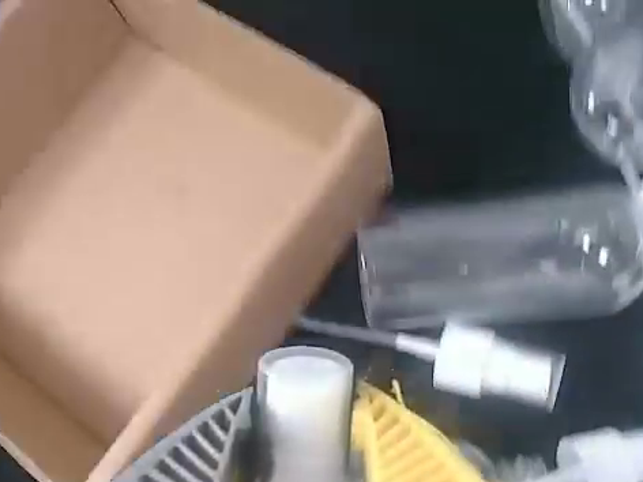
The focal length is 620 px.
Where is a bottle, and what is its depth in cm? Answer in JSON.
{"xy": [575, 252], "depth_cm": 24.0}
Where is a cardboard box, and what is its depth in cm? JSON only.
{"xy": [146, 183], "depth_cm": 29.8}
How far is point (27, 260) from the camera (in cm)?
29.9
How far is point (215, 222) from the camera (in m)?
0.284
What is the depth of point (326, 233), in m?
0.234
